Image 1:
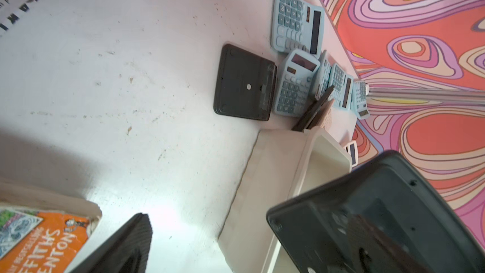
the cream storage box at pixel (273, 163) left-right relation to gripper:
right
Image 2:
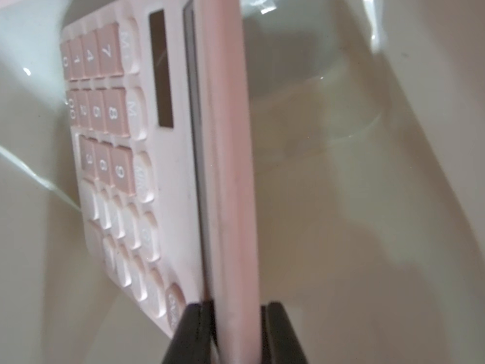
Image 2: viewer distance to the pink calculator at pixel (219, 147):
0.070 m
